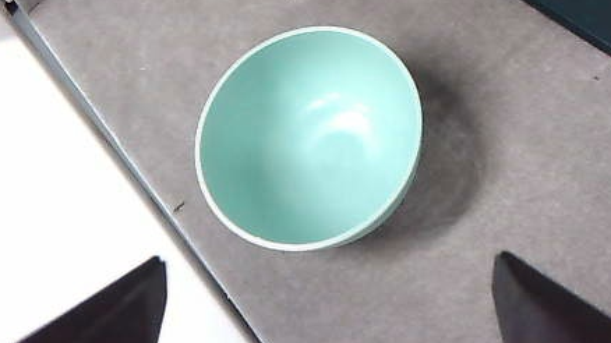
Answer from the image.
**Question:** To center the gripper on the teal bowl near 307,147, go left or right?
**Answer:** left

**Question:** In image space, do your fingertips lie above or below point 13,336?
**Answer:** Above

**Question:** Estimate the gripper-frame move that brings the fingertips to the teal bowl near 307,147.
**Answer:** 1.3 centimeters left, 7.4 centimeters down, 23.3 centimeters forward

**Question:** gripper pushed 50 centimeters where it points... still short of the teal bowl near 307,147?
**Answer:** No

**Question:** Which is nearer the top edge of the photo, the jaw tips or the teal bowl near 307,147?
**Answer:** The teal bowl near 307,147

